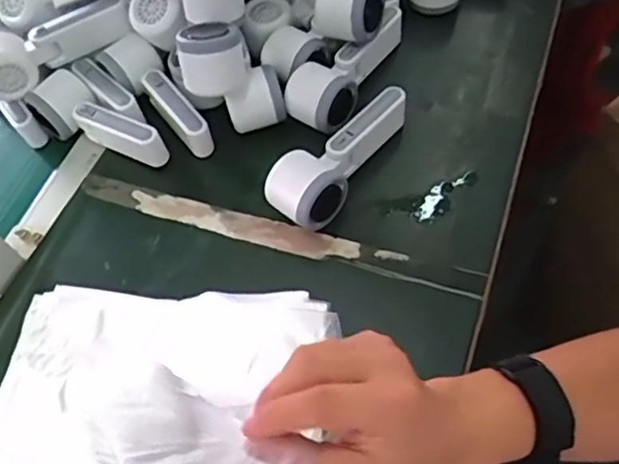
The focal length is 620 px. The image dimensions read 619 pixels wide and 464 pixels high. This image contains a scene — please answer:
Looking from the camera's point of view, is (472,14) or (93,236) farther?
(472,14)

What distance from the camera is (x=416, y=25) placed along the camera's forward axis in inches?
27.94

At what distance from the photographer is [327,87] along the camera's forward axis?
585 millimetres

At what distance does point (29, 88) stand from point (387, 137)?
37.2cm

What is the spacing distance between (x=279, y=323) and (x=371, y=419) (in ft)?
0.58

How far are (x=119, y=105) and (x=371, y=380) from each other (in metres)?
0.44

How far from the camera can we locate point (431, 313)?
1.726 feet

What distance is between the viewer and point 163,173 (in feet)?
2.06

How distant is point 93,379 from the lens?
45.7cm

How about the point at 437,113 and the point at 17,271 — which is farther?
the point at 437,113

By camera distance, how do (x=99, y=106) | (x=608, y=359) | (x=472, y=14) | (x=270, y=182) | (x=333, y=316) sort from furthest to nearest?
(x=472, y=14), (x=99, y=106), (x=270, y=182), (x=333, y=316), (x=608, y=359)

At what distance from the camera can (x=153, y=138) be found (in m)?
0.60

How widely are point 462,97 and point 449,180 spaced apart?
105mm

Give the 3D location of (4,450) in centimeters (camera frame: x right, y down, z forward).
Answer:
(-21.5, 15.5, 43.6)

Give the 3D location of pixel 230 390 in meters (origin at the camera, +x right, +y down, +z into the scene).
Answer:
(-0.057, 0.114, 0.446)

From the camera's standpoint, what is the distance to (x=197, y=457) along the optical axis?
326mm

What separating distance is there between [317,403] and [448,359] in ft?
0.82

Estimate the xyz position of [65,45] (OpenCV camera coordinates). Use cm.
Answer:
(-25.5, -19.4, 64.5)

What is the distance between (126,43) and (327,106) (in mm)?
237

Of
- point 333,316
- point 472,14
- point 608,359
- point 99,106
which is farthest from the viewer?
point 472,14

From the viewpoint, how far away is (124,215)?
1.982 feet

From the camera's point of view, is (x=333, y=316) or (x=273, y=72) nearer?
(x=333, y=316)

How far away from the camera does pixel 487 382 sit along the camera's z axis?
1.254 ft
